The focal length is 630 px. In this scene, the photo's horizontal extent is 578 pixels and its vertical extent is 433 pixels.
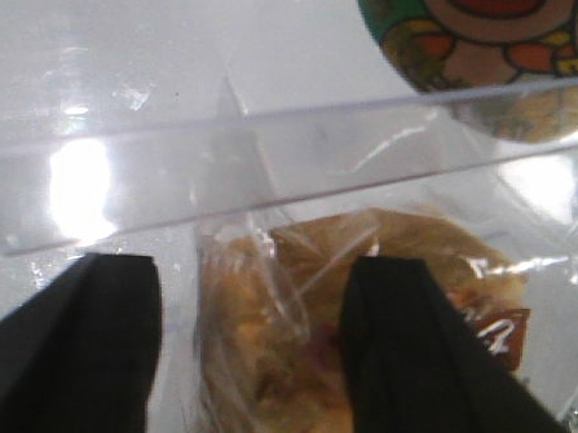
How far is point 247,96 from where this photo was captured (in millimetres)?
369

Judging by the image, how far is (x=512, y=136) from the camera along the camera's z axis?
0.15 m

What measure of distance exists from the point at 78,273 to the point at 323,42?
33.9 centimetres

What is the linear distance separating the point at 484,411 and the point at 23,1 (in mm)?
329

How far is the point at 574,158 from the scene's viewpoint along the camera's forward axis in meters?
0.48

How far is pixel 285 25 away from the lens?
0.41 metres

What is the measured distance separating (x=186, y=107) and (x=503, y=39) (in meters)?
0.25

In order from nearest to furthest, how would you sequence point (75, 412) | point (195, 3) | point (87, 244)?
point (75, 412), point (87, 244), point (195, 3)

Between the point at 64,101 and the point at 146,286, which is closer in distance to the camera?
the point at 146,286

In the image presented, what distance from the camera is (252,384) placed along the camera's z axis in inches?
5.02

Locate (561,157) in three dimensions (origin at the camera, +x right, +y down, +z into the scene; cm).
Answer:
(19.7, -4.4, 47.1)

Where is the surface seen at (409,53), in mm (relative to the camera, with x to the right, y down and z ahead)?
(26, -35, 136)

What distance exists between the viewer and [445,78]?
133 mm

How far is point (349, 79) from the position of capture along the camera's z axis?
1.350 feet

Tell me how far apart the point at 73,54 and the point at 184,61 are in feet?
0.21

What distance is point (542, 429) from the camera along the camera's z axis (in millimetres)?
81

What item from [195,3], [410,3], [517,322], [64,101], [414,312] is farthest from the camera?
[195,3]

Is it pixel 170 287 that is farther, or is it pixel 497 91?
pixel 170 287

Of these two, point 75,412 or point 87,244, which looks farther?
point 87,244

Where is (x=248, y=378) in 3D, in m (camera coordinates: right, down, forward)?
(-0.008, 0.032, 0.129)

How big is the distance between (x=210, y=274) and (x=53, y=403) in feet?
0.30

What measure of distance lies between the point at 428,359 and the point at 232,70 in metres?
0.30

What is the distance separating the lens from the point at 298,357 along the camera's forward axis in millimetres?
129
